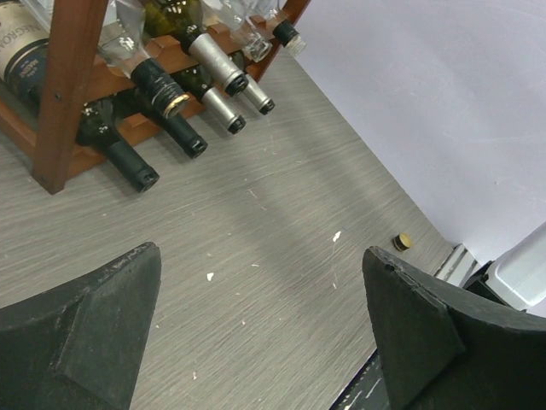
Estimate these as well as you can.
How far back from the lens is the bottle near (193, 77)?
21 inches
right shift needed to reach the bottle near (193, 77)? Yes or no?
No
Does reaching the rack near (82, 80) mean moving the hand left or right?
Left
Distance of the rack near (82, 80) from the lens?
11 inches
